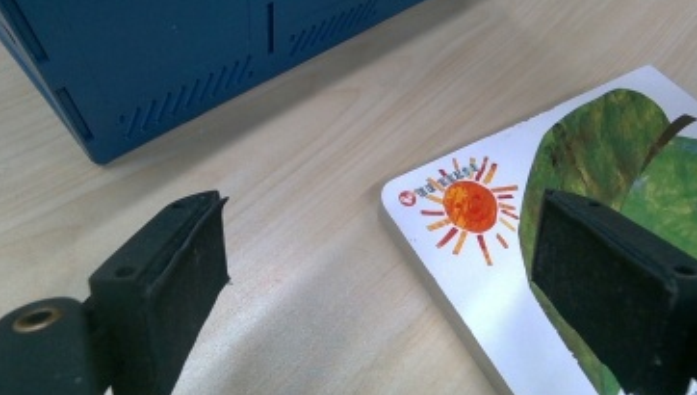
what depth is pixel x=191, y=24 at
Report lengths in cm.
14.7 cm
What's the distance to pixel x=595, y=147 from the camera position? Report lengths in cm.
18.9 cm
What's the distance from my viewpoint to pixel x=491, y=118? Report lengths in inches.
8.3 in
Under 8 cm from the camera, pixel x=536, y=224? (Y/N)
N
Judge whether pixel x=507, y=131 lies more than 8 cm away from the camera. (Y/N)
Y
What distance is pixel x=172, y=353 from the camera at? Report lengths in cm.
7.1 cm
